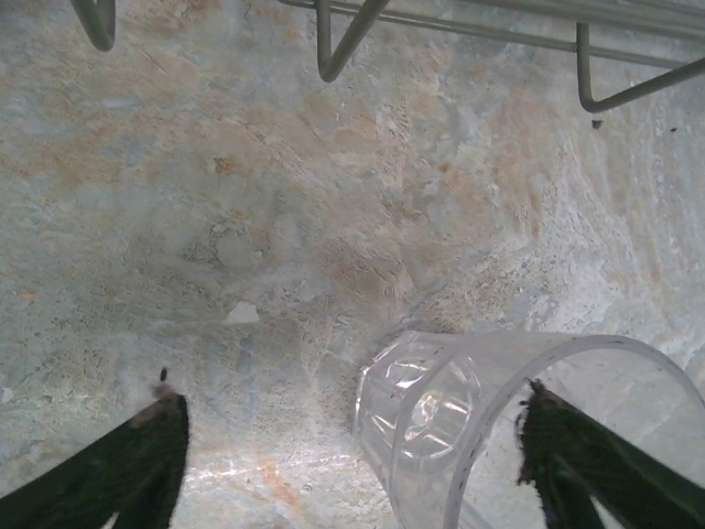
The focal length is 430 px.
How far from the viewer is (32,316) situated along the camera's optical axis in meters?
0.140

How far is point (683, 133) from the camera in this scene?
0.235m

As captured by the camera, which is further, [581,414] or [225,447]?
[225,447]

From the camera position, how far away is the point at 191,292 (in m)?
0.155

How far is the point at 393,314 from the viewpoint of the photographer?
0.589ft

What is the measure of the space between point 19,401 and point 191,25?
5.57 inches

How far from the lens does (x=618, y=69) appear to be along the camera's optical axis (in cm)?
22.1

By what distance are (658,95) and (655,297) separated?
10.8 cm

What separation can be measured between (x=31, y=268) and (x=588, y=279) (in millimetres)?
234

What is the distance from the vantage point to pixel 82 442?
0.143 m

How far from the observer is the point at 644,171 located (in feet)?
0.740

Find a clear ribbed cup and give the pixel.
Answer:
(424, 413)

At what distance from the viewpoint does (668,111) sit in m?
0.232

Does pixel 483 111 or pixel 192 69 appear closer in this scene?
pixel 192 69

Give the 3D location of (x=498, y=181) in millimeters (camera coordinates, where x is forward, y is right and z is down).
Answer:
(197, 67, -39)

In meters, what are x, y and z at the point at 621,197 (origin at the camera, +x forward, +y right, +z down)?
(0.220, 0.139, -0.035)

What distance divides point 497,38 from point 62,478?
22.2cm

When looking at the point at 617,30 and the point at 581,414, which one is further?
the point at 617,30
